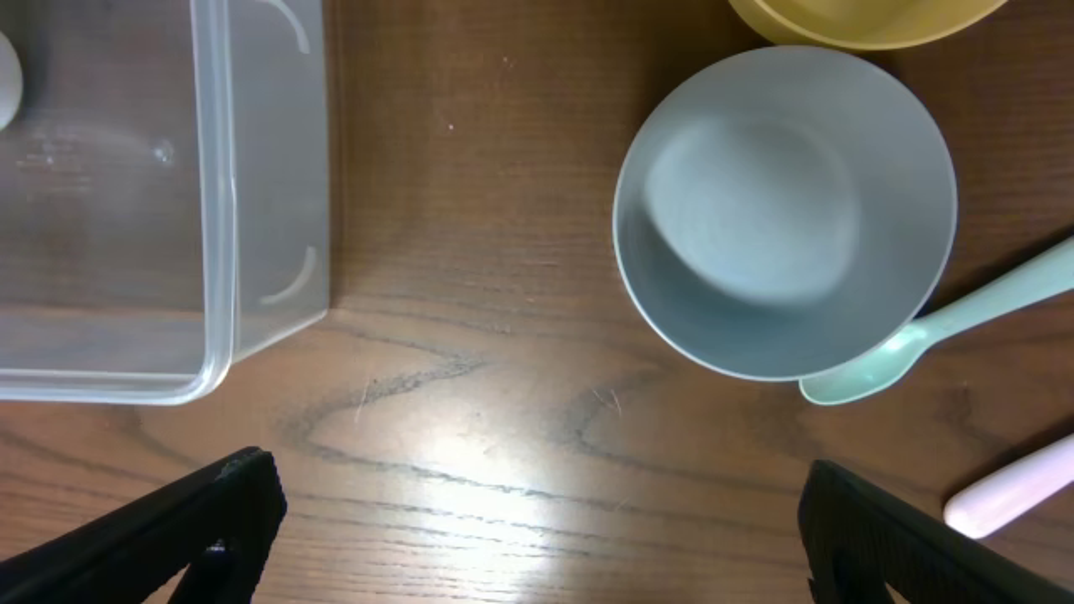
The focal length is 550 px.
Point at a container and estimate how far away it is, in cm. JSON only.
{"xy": [252, 200], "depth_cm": 23.8}
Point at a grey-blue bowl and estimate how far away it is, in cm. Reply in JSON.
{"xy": [784, 212], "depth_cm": 23.6}
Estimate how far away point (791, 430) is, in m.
0.252
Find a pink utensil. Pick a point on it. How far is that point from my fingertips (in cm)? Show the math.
Where the fingertips would meet: at (530, 500), depth ≈ 9.5 cm
Pink utensil: at (1016, 487), depth ≈ 23.8 cm
Forward = object depth − fingertip depth = 23.8 − 9.5 = 14.3 cm
Right of the fingertips ≈ 21.3 cm
Down from the fingertips ≈ 4.8 cm
Distance = √(forward² + right² + down²) = √(14.3² + 21.3² + 4.8²) = 26.1 cm
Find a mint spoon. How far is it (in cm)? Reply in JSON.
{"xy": [940, 328], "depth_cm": 23.1}
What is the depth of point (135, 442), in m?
0.294
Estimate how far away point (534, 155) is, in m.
0.248
